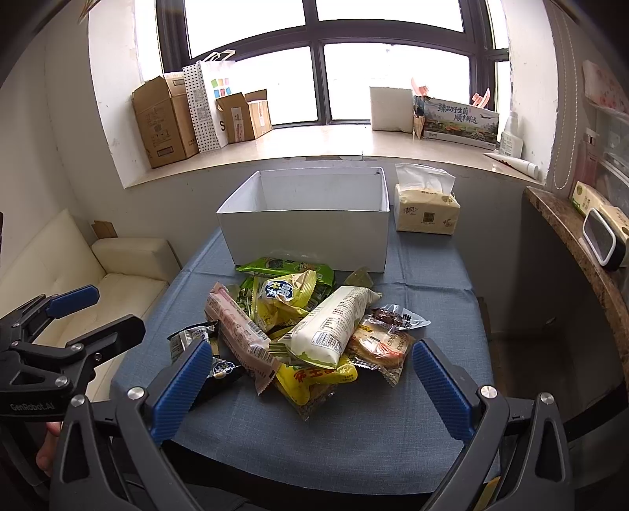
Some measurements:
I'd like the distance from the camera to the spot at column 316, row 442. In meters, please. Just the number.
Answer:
0.223
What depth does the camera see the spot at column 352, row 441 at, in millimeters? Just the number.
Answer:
219
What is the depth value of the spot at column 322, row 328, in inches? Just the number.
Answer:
9.0
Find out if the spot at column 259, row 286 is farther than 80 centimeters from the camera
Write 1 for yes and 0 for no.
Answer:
0
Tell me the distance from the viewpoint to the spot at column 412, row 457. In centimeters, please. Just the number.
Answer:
19.2
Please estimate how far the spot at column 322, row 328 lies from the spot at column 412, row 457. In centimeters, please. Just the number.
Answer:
18.5
